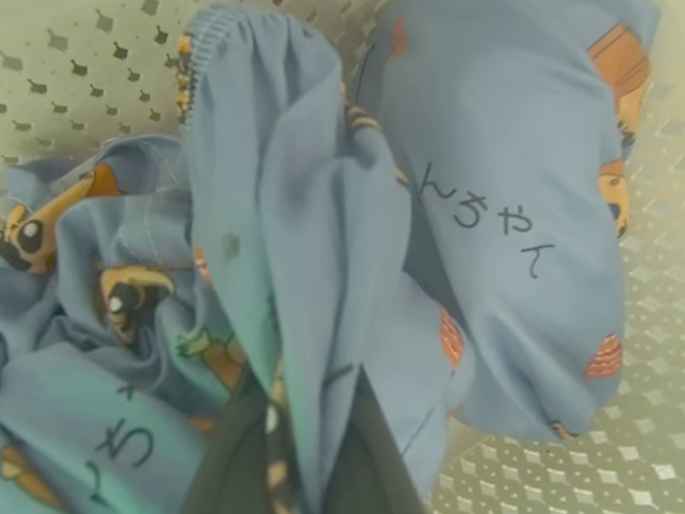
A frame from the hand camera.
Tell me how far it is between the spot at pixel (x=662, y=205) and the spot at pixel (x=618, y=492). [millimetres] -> roughly 98mm
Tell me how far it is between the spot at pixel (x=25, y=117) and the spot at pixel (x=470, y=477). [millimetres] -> roughly 211mm
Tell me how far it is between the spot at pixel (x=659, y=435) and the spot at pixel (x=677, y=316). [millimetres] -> roughly 41mm
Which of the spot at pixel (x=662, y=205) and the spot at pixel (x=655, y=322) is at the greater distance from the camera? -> The spot at pixel (x=655, y=322) sits farther back.
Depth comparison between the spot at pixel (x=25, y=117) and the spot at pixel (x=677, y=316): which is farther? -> Farther: the spot at pixel (x=677, y=316)
